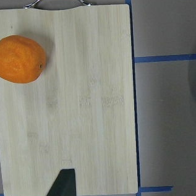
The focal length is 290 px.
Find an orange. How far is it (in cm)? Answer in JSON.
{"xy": [18, 59], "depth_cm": 41.9}
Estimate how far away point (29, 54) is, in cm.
42.7
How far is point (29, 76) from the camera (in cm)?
43.2
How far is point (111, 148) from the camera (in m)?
0.502
